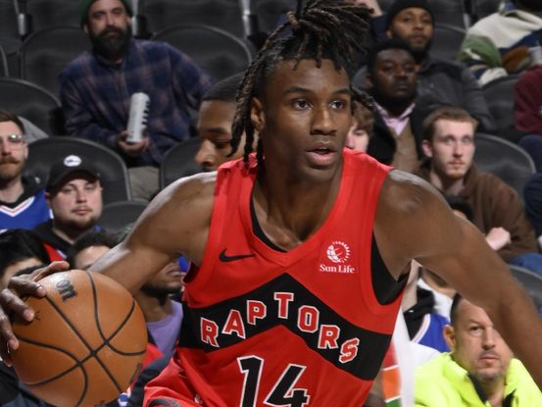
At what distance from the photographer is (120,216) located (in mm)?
13798

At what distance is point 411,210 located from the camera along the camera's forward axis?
21.5ft

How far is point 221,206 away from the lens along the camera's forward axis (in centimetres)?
672

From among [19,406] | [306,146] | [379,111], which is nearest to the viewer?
[306,146]

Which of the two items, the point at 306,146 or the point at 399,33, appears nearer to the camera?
the point at 306,146

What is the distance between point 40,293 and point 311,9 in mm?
993

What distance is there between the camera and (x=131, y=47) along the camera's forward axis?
1597 centimetres

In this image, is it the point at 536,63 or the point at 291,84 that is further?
the point at 536,63

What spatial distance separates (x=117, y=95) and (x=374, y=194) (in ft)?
30.1

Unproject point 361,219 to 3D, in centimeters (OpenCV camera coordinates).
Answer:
(22, 4, 665)

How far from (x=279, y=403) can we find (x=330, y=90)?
2.52 feet

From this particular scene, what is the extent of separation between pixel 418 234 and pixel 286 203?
1.17ft

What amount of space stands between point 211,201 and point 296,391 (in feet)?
1.65

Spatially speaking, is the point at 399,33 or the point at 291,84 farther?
the point at 399,33

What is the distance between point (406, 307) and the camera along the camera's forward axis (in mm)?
11914

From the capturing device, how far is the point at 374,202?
6.66m

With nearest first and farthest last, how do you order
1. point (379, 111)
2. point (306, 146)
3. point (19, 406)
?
point (306, 146) < point (19, 406) < point (379, 111)

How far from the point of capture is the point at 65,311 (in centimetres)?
644

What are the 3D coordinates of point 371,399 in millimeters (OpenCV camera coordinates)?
(259, 504, 7160)

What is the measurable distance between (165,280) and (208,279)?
4.45 metres

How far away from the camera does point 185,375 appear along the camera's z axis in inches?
270

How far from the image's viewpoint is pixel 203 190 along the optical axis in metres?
6.74

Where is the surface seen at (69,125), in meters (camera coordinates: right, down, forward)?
(-1.13, -0.44, 15.60)
